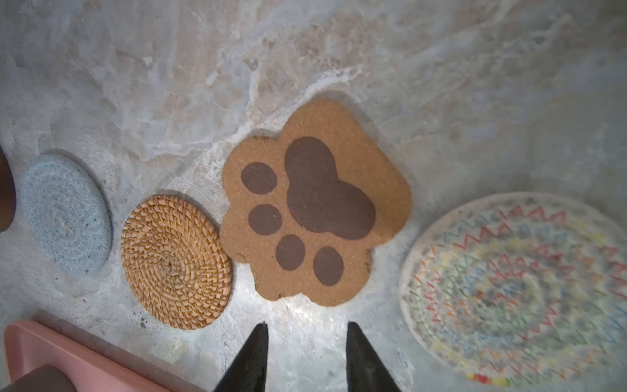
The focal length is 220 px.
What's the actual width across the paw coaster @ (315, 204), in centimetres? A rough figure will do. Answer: About 12 centimetres.
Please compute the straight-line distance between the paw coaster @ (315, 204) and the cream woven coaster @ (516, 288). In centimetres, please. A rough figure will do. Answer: About 12 centimetres.
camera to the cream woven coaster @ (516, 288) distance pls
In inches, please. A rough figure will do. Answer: About 5 inches.
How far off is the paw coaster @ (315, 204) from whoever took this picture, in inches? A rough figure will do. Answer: About 6 inches.
